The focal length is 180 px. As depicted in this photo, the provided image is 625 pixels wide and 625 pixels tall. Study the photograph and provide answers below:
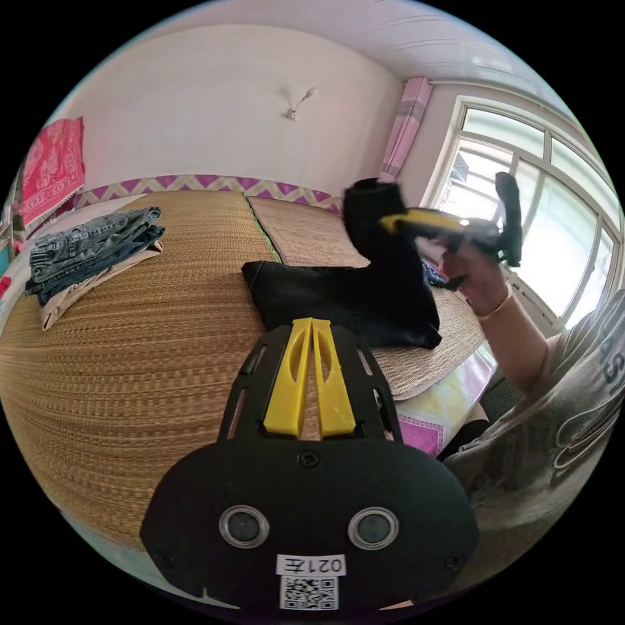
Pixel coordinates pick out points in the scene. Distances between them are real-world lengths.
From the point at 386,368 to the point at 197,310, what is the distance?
49.6 centimetres

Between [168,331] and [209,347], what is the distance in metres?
0.108

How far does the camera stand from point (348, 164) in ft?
7.845

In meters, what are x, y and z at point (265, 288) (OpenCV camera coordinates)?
(-0.135, -0.082, 0.481)

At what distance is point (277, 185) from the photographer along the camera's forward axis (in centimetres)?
230.4

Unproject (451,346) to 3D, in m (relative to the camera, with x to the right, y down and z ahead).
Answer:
(0.589, 0.115, 0.665)

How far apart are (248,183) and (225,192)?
39.9cm

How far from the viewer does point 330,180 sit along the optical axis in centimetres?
252.6

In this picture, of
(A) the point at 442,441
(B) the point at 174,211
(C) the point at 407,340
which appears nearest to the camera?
(A) the point at 442,441

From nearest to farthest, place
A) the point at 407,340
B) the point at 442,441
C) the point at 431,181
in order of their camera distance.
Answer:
the point at 442,441 → the point at 407,340 → the point at 431,181

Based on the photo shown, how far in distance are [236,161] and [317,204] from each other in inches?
57.98

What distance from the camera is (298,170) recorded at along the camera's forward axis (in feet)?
7.404

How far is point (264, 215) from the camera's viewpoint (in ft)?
4.437

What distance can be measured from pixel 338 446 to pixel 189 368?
0.339 m

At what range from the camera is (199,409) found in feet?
0.792

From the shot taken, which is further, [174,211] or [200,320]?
[174,211]

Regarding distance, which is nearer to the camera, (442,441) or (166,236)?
(442,441)

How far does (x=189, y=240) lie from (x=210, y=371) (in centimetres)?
66.6

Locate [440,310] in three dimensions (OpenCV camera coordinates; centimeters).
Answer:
(71.3, -5.2, 91.0)

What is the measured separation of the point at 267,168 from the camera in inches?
81.48

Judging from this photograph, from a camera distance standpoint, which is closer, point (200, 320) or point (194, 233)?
point (200, 320)

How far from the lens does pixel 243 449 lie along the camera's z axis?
0.160ft

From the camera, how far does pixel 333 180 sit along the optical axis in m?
2.539
